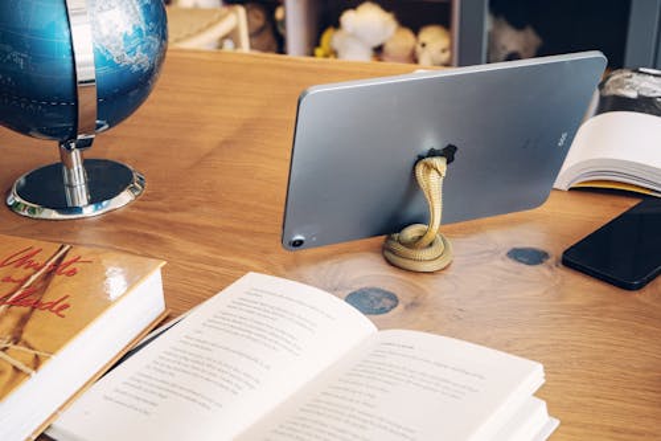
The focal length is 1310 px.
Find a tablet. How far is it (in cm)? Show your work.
Position in the image: (419, 121)
Endpoints: (287, 190), (591, 97)
Size in the image = √((591 − 287)² + (190 − 97)²) = 318 px
Real size ≈ 23.8 cm
Distance from the camera = focal length × real size ÷ size in the image = 1310 × 23.8 ÷ 318 = 98.0 cm
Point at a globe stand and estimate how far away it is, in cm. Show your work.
Position in the image: (74, 188)
Endpoints: (7, 197), (143, 179)
Size in the image = √((143 − 7)² + (197 − 179)²) = 137 px
Real size ≈ 11.7 cm
Distance from the camera = focal length × real size ÷ size in the image = 1310 × 11.7 ÷ 137 = 111.9 cm
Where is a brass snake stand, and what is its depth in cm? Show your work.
Position in the image: (422, 236)
Endpoints: (414, 270), (447, 146)
Size in the image = √((447 − 414)² + (270 − 146)²) = 128 px
Real size ≈ 9.8 cm
Distance from the camera = focal length × real size ÷ size in the image = 1310 × 9.8 ÷ 128 = 100.3 cm
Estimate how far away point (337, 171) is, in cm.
96.7
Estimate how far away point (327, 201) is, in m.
0.98
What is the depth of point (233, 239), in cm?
105.4
